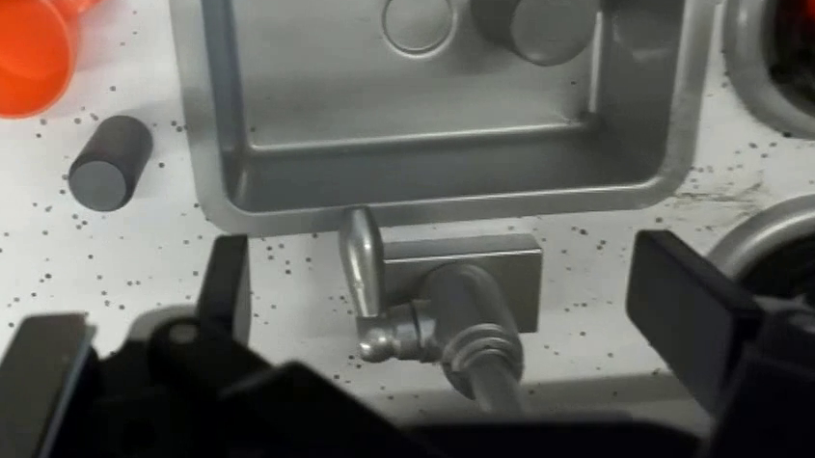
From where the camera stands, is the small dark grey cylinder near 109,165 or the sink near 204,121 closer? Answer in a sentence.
The small dark grey cylinder is in front.
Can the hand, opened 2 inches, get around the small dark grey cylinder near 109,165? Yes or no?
yes
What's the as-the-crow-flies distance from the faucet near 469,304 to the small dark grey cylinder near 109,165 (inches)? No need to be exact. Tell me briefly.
Estimated: 7 inches.
